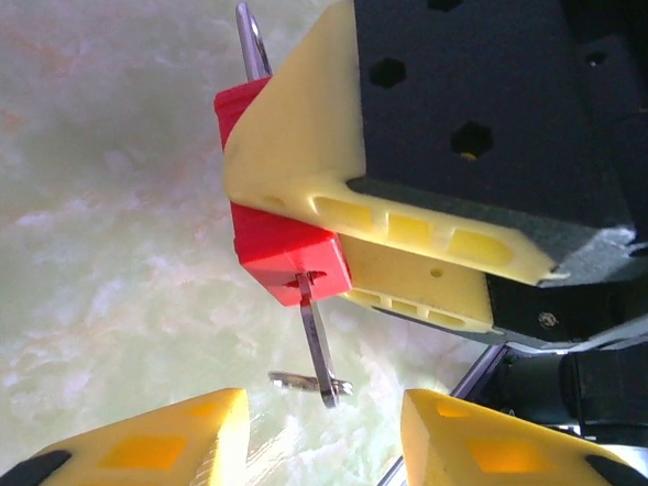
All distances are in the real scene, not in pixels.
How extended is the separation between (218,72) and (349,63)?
0.29 meters

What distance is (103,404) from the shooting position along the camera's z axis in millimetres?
221

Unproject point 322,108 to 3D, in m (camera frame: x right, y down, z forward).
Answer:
(0.000, -0.022, 0.070)

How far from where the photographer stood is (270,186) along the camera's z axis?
0.08m

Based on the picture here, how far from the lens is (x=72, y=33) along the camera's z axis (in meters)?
0.27

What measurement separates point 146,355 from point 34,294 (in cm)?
6.5

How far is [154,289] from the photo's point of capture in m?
0.25

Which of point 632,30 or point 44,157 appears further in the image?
point 44,157

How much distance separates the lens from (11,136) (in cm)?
23.2

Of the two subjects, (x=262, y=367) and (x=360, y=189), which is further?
(x=262, y=367)

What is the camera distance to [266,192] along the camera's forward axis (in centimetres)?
8.0

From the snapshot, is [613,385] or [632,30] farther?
[613,385]

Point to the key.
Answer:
(318, 342)

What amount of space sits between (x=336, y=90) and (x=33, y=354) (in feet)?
0.71

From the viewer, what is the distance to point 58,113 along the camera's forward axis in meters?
0.25

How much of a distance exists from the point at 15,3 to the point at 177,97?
101 millimetres

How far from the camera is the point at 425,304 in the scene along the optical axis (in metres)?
0.12

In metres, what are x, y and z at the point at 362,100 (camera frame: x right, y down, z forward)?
(0.006, -0.022, 0.066)
